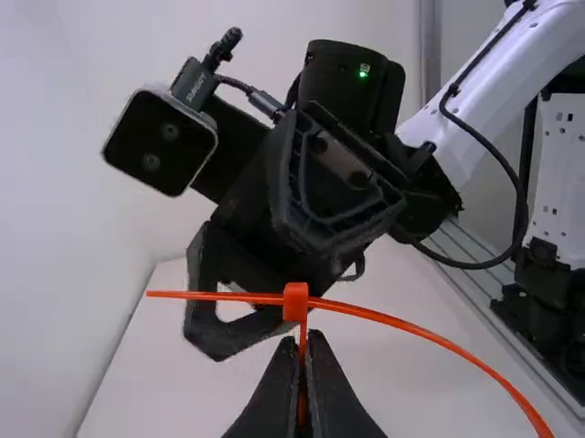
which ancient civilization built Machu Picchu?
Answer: The Inca
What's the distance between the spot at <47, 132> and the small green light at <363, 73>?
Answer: around 65.2 cm
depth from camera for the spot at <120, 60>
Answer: around 77.7 cm
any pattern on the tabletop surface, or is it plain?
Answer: Plain, no pattern
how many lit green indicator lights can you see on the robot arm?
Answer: There is one lit green light.
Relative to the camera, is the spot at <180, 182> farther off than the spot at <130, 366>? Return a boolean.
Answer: false
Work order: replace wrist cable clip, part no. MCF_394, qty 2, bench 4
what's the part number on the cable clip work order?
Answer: The part number is MCF_394.
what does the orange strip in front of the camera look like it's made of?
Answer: It looks like it's made of plastic.
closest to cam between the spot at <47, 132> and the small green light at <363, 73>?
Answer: the small green light at <363, 73>
